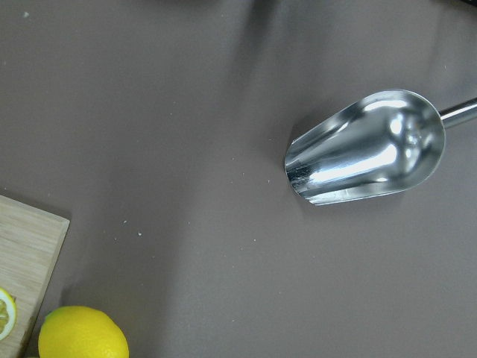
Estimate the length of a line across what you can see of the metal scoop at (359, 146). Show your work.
Physical span ~ 15.0 cm
Edge pixels: (284, 162), (444, 130)
Apparent span = sqrt((444 - 284)**2 + (162 - 130)**2) = 163 px
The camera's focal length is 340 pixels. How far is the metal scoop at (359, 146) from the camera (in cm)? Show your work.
Distance = focal length * physical span / apparent span = 340 * 15.0 / 163 = 31.3 cm
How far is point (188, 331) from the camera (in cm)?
35.6
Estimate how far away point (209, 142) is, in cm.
35.3
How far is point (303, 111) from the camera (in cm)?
35.7
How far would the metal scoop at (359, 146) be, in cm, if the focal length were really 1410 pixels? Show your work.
Distance = focal length * physical span / apparent span = 1410 * 15.0 / 163 = 129.8 cm
